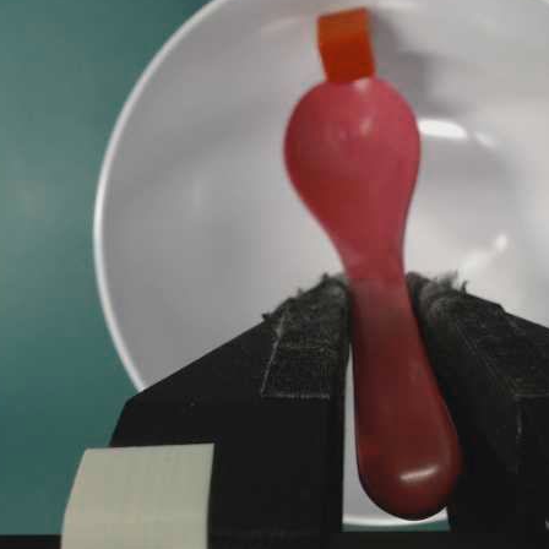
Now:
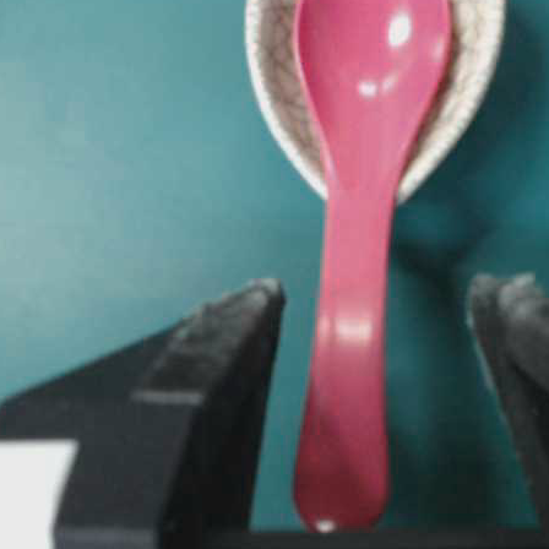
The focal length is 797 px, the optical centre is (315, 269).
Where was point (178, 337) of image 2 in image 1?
on the gripper
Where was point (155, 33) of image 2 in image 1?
out of view
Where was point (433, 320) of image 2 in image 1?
out of view
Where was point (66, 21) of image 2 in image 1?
out of view
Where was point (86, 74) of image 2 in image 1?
out of view
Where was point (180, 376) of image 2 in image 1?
on the gripper
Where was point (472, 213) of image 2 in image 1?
out of view
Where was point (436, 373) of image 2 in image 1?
out of view
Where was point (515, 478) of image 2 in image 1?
out of view
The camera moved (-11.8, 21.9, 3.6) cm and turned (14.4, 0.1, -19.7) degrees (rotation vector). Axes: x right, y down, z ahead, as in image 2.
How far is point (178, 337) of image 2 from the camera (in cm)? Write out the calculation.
Same point in image 1: it moves with the camera, so can't triangulate
Depth by eye ≈ 11.6 cm
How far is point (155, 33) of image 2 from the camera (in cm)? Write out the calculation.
Same point in image 1: out of view, so can't triangulate
Depth by eye ≈ 23.4 cm
